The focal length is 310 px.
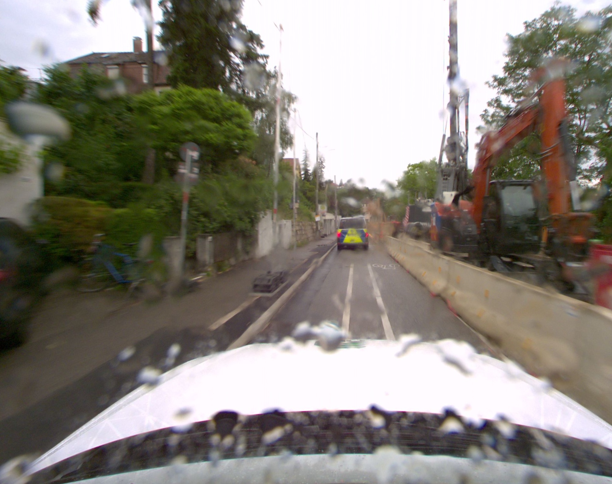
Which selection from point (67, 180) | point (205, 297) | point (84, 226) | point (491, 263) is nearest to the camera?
point (205, 297)

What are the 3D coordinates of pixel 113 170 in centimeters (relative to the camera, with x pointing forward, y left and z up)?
(1020, 599, 224)

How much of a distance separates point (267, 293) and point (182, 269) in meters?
1.83

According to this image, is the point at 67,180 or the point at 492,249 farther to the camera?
the point at 67,180

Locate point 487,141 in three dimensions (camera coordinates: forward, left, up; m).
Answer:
(7.00, -4.42, 2.41)

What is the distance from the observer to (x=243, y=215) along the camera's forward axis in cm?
1053

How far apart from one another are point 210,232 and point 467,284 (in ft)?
25.2

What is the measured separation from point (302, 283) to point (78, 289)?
14.7 feet

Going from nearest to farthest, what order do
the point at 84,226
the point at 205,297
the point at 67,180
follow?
the point at 205,297 < the point at 84,226 < the point at 67,180

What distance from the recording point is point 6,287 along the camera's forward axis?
337 centimetres

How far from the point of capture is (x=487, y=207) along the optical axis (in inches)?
337

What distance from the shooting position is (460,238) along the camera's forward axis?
7622 millimetres

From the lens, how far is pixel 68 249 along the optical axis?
7.39 meters

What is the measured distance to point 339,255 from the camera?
14.5 metres

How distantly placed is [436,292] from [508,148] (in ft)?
11.9

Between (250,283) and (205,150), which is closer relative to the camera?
(250,283)

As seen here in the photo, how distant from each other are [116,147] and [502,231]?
13352 mm

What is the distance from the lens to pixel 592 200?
57.9ft

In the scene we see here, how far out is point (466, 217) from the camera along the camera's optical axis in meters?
7.87

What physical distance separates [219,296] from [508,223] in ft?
23.0

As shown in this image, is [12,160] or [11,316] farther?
[12,160]

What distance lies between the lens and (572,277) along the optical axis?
4.52 meters

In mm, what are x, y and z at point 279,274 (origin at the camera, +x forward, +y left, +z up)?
(7203, 580, -716)
